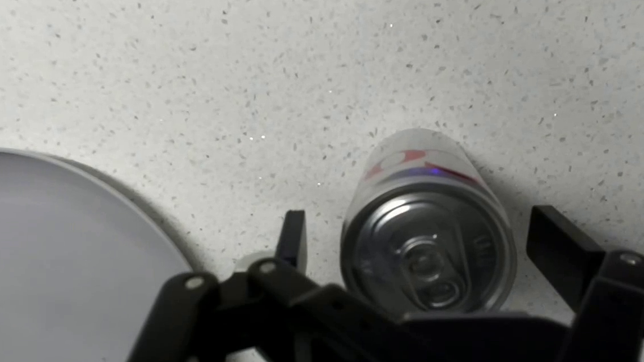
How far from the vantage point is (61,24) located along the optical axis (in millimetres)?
241

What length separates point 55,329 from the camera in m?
0.300

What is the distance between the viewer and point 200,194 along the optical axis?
0.834 ft

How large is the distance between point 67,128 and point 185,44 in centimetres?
9.4

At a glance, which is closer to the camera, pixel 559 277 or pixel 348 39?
pixel 559 277

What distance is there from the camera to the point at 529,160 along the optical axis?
0.213 metres

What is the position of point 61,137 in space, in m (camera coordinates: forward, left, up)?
(0.261, 0.159, 0.026)

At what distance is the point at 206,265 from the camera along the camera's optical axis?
268 millimetres

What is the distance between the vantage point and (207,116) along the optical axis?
24.0 cm

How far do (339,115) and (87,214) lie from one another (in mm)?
173

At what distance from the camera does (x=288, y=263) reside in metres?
0.123

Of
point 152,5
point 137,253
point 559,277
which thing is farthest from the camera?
point 137,253

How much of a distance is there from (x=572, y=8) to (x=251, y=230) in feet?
0.679

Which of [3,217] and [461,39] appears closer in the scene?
[461,39]

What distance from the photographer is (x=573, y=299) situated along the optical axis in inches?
5.00

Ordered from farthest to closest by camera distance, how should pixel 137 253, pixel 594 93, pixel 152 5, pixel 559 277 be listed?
1. pixel 137 253
2. pixel 152 5
3. pixel 594 93
4. pixel 559 277

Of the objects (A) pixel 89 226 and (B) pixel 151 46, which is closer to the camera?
(B) pixel 151 46

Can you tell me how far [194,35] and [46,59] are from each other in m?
0.094

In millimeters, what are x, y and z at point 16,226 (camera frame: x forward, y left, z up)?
(282, 200, -30)

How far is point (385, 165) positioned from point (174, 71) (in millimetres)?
144

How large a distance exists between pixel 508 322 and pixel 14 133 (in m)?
0.298

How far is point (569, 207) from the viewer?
0.216 metres

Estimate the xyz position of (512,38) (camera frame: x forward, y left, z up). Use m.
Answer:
(0.199, -0.094, 0.070)
